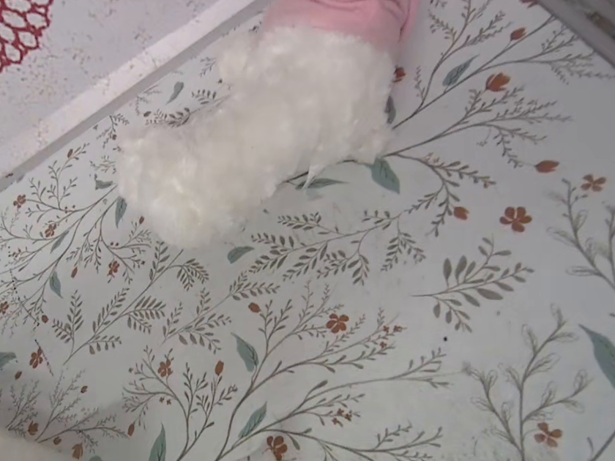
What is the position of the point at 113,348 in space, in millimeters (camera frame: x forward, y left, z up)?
(396, 169, -96)

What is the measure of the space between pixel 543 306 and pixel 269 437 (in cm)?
18.5

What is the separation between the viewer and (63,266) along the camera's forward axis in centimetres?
45.2

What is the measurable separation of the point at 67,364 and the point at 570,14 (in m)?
0.471

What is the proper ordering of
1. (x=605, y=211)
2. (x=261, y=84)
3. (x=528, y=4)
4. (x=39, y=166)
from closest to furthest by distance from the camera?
(x=261, y=84), (x=605, y=211), (x=528, y=4), (x=39, y=166)

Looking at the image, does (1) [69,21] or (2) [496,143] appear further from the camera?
(1) [69,21]

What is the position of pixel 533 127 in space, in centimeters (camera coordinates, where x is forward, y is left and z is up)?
(39.0, -14.5, 6.4)

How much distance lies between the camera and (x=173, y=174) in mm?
291

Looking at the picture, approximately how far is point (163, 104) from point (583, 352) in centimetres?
40.6

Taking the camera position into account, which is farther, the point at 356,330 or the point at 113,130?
the point at 113,130

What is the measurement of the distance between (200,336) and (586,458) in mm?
244

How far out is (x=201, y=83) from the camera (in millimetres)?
509

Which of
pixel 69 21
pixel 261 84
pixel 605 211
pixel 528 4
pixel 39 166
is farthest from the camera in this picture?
pixel 39 166

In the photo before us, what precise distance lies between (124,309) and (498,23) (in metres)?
0.370

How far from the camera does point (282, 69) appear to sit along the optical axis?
0.331 meters

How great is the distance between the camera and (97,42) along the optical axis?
0.526 m

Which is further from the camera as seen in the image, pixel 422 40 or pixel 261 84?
pixel 422 40

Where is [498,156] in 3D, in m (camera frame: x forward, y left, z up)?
(0.387, -0.124, 0.046)

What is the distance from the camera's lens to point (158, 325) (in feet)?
1.294

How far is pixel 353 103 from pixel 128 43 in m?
0.331

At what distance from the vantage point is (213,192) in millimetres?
295

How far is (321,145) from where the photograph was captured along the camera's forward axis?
1.167 feet

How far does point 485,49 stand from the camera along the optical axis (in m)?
0.430
